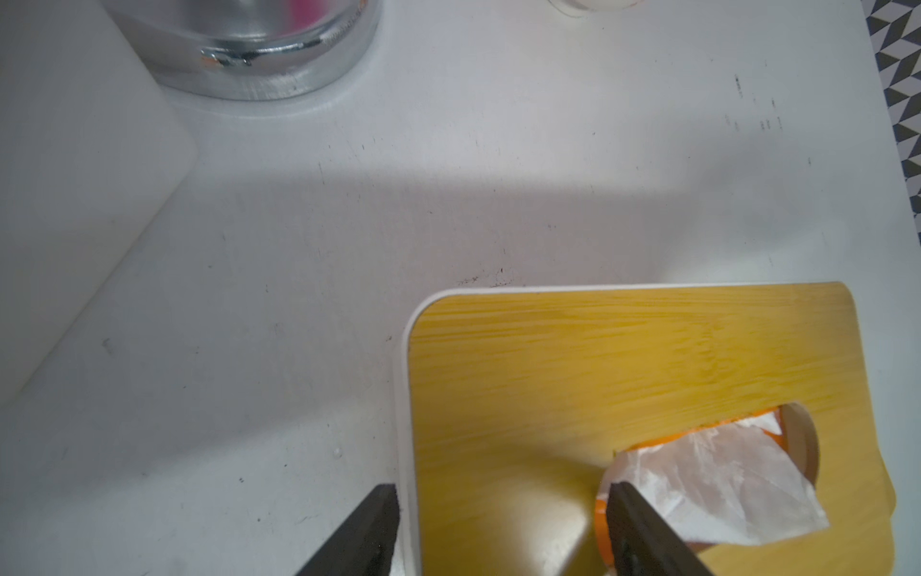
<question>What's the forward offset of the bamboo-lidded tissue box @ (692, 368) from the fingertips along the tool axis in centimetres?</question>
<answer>3.3 centimetres</answer>
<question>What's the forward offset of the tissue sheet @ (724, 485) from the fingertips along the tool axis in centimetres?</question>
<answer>1.0 centimetres</answer>
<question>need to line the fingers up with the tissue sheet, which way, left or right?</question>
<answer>right</answer>
